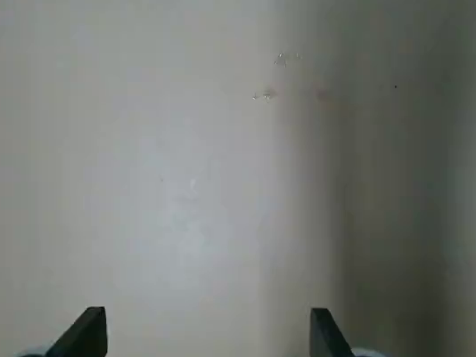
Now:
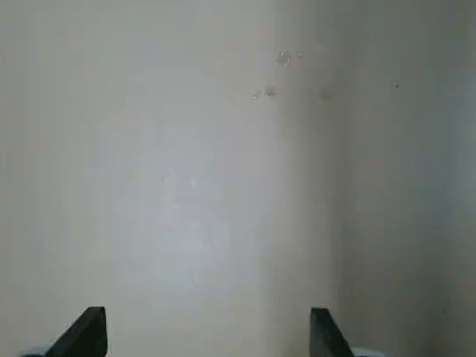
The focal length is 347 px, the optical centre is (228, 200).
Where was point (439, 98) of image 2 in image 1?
[437, 98]
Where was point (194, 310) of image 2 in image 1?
[194, 310]
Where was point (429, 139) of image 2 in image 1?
[427, 139]
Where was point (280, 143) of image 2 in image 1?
[279, 144]
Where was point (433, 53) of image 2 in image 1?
[431, 54]
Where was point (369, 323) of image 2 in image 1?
[368, 323]
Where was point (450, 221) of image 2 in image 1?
[449, 221]
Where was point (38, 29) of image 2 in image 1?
[37, 31]
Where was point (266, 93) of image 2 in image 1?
[265, 93]
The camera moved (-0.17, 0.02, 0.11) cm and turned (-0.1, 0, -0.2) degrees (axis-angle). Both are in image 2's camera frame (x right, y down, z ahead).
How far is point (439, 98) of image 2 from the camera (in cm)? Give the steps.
Same point in image 1: (437, 98)
Lens distortion: small
With the camera's turn undone = (437, 98) rotated by (0.1, 0, 0.2) degrees = (437, 98)
Shift in x = 437 - 439 = -2 px, too small to triangulate
Depth by eye ≈ 52.4 cm
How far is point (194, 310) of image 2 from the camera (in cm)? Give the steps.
Same point in image 1: (194, 310)
Lens distortion: small
With the camera's turn undone = (194, 310) rotated by (0.1, 0, 0.2) degrees = (194, 309)
Shift in y = 309 - 310 = -1 px, too small to triangulate
Depth by eye ≈ 62.8 cm
